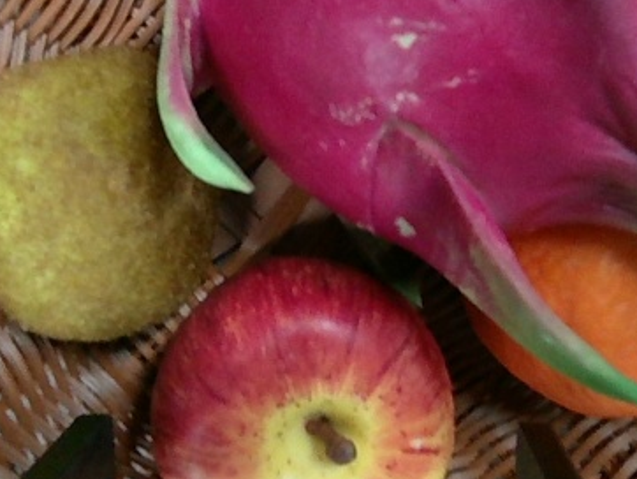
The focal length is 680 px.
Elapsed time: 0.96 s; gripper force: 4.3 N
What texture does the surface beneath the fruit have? The surface has a woven, wicker-like texture.
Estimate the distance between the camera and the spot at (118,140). 14.9 centimeters or so.
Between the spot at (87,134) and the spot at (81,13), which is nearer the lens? That would be the spot at (87,134).
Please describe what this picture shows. The picture shows a close view of a red and yellow apple, a magenta dragon fruit with green-tipped scales, a fuzzy greenish-brown fruit and an orange fruit resting on woven wicker, with dark gripper tips at the lower edge.
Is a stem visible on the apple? Yes, it is visible.
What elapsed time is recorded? The recorded elapsed time is 0.96 s.
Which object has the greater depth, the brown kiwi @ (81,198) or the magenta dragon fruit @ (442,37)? The brown kiwi.
